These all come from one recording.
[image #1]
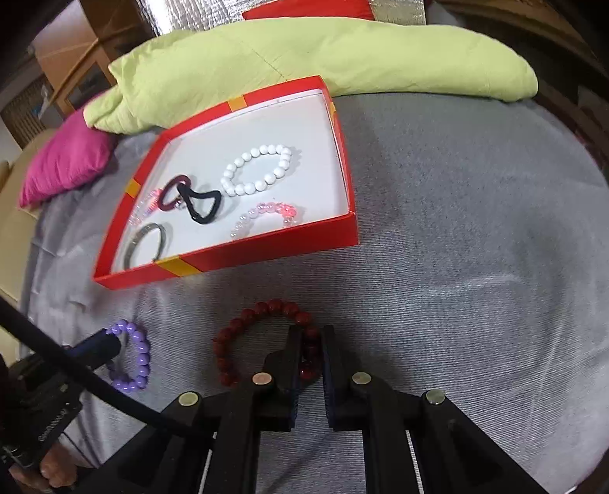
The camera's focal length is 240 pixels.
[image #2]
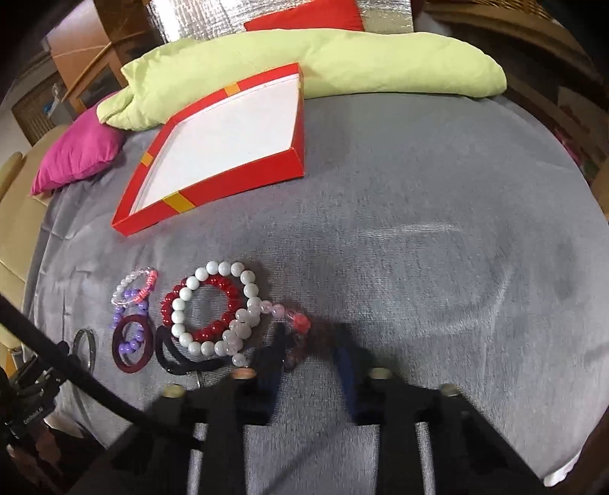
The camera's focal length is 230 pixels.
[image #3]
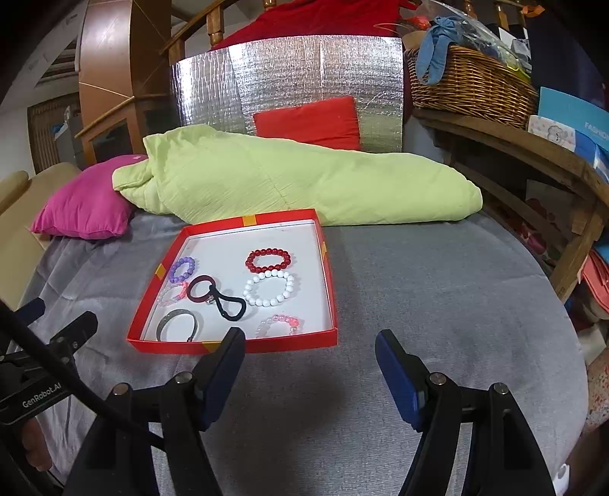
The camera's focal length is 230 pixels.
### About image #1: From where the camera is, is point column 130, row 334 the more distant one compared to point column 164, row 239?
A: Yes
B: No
B

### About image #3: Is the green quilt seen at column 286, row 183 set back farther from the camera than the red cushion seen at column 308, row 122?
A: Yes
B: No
B

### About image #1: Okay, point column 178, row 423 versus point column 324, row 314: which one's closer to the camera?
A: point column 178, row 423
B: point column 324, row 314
A

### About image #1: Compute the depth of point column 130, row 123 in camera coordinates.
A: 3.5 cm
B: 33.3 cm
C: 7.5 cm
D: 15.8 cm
B

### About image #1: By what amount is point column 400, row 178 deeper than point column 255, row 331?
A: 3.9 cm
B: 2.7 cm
A

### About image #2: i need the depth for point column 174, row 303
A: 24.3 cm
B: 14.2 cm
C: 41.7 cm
B

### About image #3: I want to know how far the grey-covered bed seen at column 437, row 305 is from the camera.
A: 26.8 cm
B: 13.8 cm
A

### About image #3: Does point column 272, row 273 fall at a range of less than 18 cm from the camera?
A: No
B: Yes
A

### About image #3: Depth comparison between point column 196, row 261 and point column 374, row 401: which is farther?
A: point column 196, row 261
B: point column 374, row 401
A

